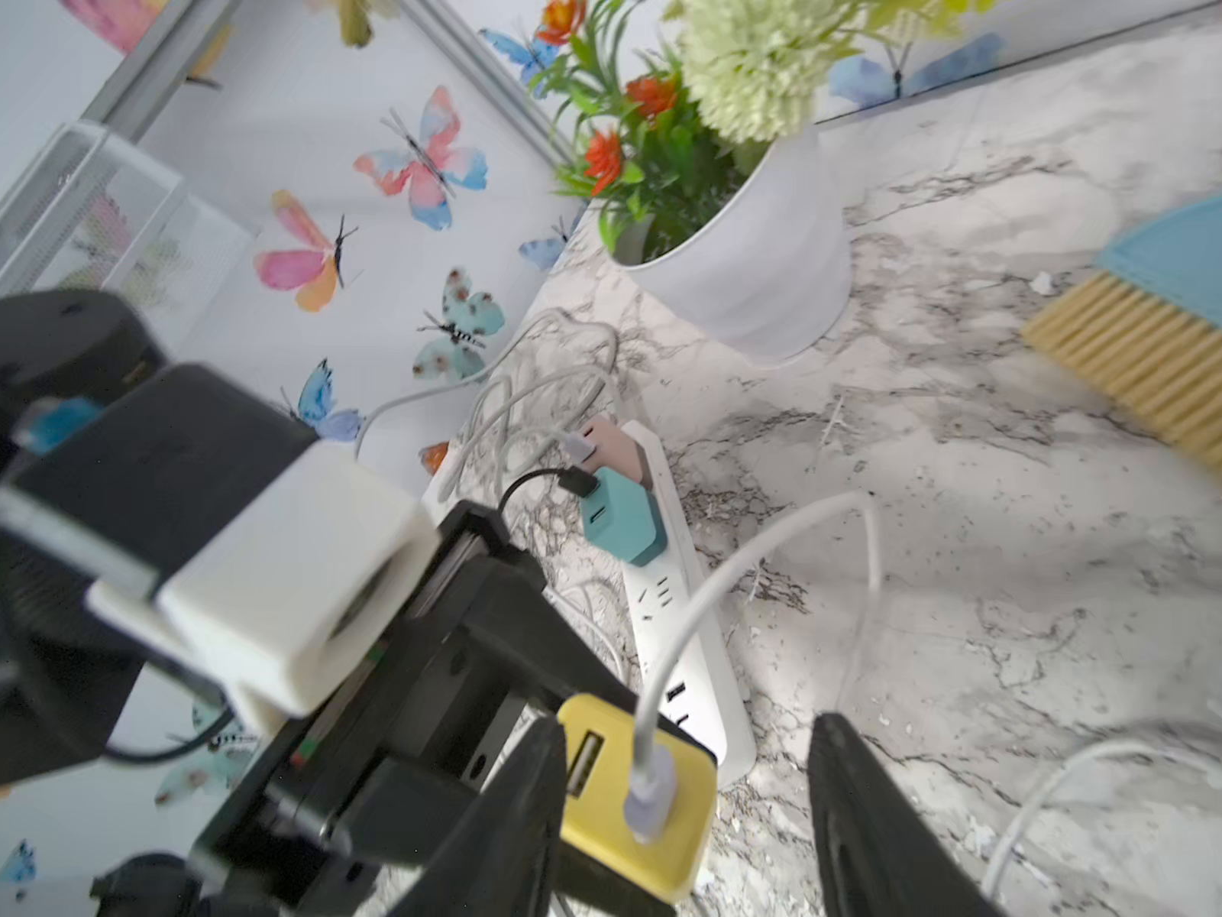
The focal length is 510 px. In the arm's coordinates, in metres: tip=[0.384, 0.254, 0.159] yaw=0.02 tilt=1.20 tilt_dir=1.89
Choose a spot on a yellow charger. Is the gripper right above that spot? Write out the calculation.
Yellow charger: at (656, 864)
Going straight down, the gripper lands at: (925, 807)
Offset right in the image ≈ -0.013 m
Offset up in the image ≈ -0.017 m
Image right, in the arm's axes = (cos(yaw), sin(yaw)) = (cos(0.02), sin(0.02)) = (1.000, 0.020)
Image up, in the arm's axes = (-sin(yaw), cos(yaw)) = (-0.020, 1.000)
Move = offset right × image right + offset up × image up = -0.013 × (1.000, 0.020) + (-0.017) × (-0.020, 1.000) = (-0.013, -0.017) m
Goal = tip + move = (0.384, 0.254) + (-0.013, -0.017) = (0.371, 0.237) m
Length of the move = √((-0.013)² + (-0.017)²) = 0.021 m
Lined up (within 0.02 m)? 0.021 ≥ 0.02, so no
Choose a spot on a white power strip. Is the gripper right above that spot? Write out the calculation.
White power strip: at (702, 704)
Going straight down, the gripper lands at: (925, 807)
Offset right in the image ≈ -0.084 m
Offset up in the image ≈ 0.040 m
Image right, in the arm's axes = (cos(yaw), sin(yaw)) = (cos(0.02), sin(0.02)) = (1.000, 0.020)
Image up, in the arm's axes = (-sin(yaw), cos(yaw)) = (-0.020, 1.000)
Move = offset right × image right + offset up × image up = -0.084 × (1.000, 0.020) + 0.040 × (-0.020, 1.000) = (-0.085, 0.038) m
Goal = tip + move = (0.384, 0.254) + (-0.085, 0.038) = (0.299, 0.292) m
Length of the move = √((-0.085)² + 0.038²) = 0.093 m
Lined up (within 0.02 m)? 0.093 ≥ 0.02, so no
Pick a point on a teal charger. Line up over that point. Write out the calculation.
Teal charger: at (620, 510)
Going straight down, the gripper lands at: (925, 807)
Offset right in the image ≈ -0.107 m
Offset up in the image ≈ 0.128 m
Image right, in the arm's axes = (cos(yaw), sin(yaw)) = (cos(0.02), sin(0.02)) = (1.000, 0.020)
Image up, in the arm's axes = (-sin(yaw), cos(yaw)) = (-0.020, 1.000)
Move = offset right × image right + offset up × image up = -0.107 × (1.000, 0.020) + 0.128 × (-0.020, 1.000) = (-0.110, 0.126) m
Goal = tip + move = (0.384, 0.254) + (-0.110, 0.126) = (0.274, 0.380) m
Length of the move = √((-0.110)² + 0.126²) = 0.167 m
Lined up before moving (within 0.02 m)? 0.167 ≥ 0.02, so no
